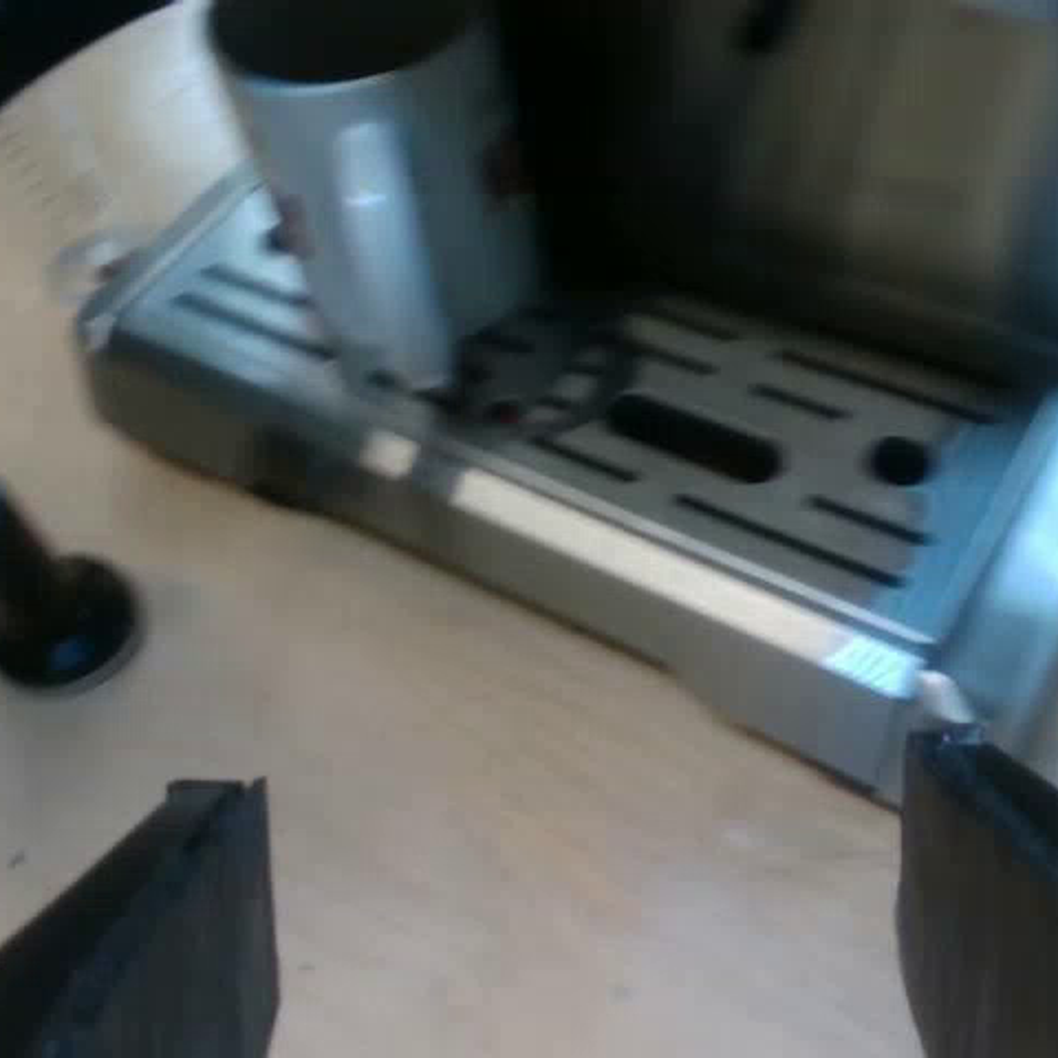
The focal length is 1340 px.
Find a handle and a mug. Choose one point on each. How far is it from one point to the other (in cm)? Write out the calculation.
Handle: at (382, 221), depth ≈ 34.4 cm
Mug: at (371, 104), depth ≈ 34.1 cm
Difference across the image ≈ 2.9 cm
Depth difference = 34.4 − 34.1 = 0.3 cm
Total distance = √(difference across the image² + depth difference²) = √(2.9² + 0.3²) = 2.9 cm
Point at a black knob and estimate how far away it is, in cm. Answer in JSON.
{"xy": [62, 616], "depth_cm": 41.7}
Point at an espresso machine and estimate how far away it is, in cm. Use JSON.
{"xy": [816, 430], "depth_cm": 37.3}
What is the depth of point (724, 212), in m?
0.411
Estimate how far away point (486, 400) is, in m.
0.396
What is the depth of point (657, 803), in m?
0.373
